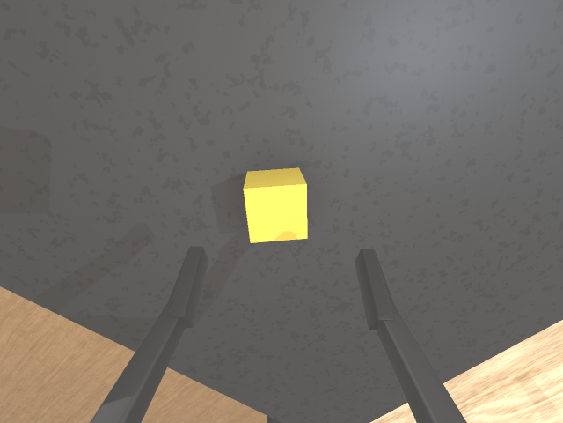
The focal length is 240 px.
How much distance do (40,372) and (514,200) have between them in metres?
2.07

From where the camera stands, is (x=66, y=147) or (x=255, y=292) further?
(x=255, y=292)

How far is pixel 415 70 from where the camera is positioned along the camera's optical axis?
0.554 ft

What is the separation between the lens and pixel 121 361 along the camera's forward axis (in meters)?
1.33

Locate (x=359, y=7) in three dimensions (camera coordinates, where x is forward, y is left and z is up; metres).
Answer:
(0.152, -0.049, 0.127)

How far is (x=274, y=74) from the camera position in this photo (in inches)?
6.49

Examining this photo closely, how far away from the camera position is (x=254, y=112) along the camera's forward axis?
0.17 m

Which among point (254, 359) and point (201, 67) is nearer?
point (201, 67)

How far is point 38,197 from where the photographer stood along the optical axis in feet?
0.62

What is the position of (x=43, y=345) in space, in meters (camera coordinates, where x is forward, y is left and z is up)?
(1.240, 1.212, -0.679)

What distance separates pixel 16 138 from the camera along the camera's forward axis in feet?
0.56

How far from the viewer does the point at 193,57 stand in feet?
0.52

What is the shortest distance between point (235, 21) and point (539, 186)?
0.915 feet

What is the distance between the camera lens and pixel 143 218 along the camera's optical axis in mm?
203

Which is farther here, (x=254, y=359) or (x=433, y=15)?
(x=254, y=359)

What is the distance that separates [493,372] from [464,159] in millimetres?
437

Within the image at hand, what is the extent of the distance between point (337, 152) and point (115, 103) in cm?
16.1

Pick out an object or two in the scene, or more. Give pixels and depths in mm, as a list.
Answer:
- cube [275, 204]: 161 mm
